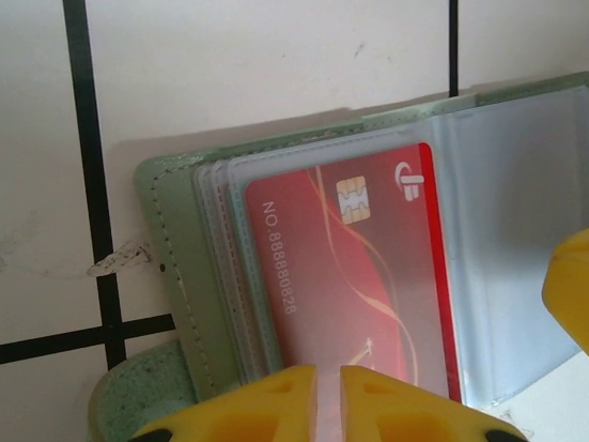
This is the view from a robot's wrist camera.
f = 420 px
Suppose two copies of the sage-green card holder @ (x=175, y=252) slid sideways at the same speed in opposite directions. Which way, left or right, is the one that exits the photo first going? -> left
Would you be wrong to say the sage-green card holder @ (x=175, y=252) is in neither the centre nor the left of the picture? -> yes
